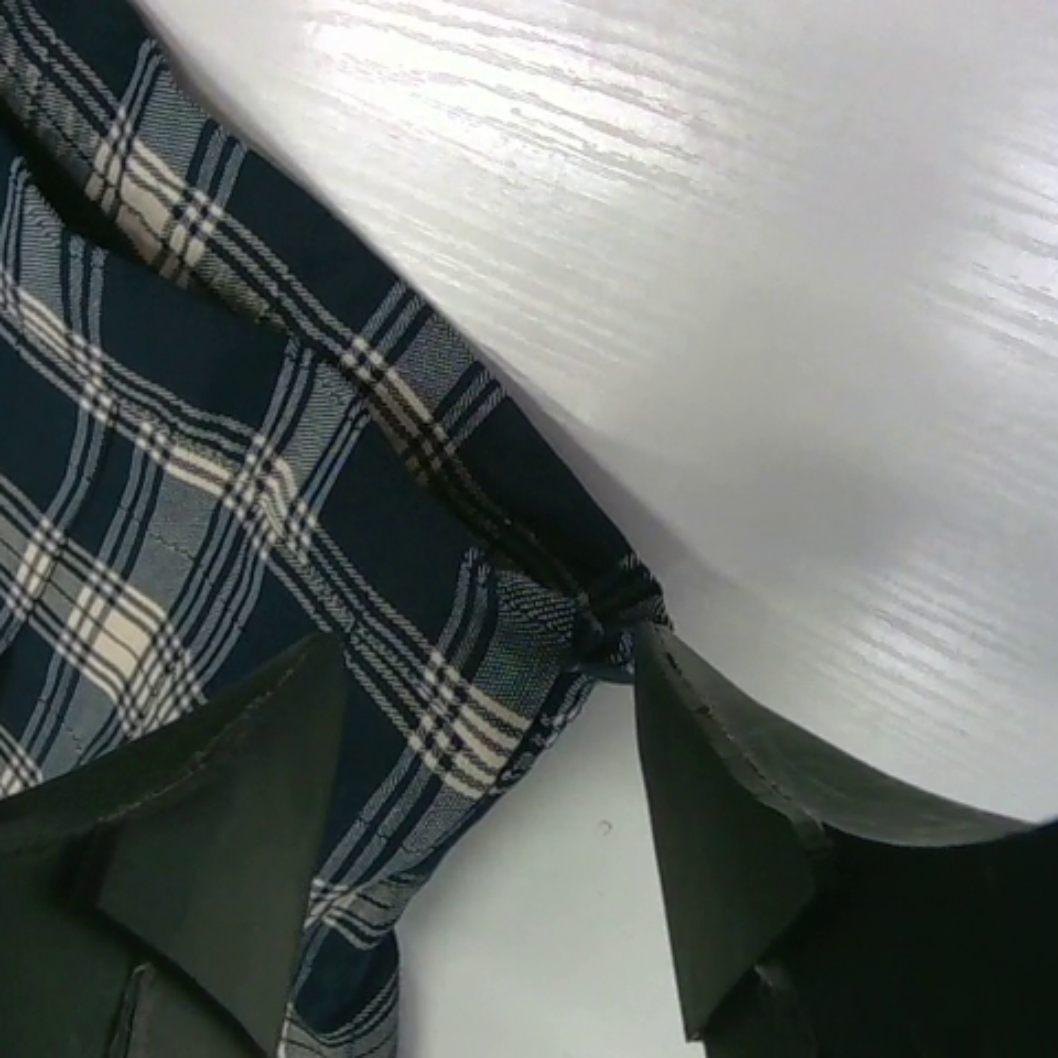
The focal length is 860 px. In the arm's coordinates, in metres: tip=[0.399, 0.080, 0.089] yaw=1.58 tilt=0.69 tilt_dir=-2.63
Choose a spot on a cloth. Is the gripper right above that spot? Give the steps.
Cloth: at (144, 430)
Spot straight below the gripper: (545, 574)
Offset right in the picture ≈ -0.119 m
Offset up in the picture ≈ 0.023 m
Picture right, in the arm's axes = (cos(yaw), sin(yaw)) = (cos(1.58), sin(1.58)) = (-0.009, 1.000)
Picture up, in the arm's axes = (-sin(yaw), cos(yaw)) = (-1.000, -0.009)
Move = offset right × picture right + offset up × picture up = -0.119 × (-0.009, 1.000) + 0.023 × (-1.000, -0.009) = (-0.022, -0.119) m
New position = tip + move = (0.399, 0.080) + (-0.022, -0.119) = (0.377, -0.039) m
Distance to move = √((-0.022)² + (-0.119)²) = 0.121 m
Lined up (within 0.02 m)? 0.121 ≥ 0.02, so no
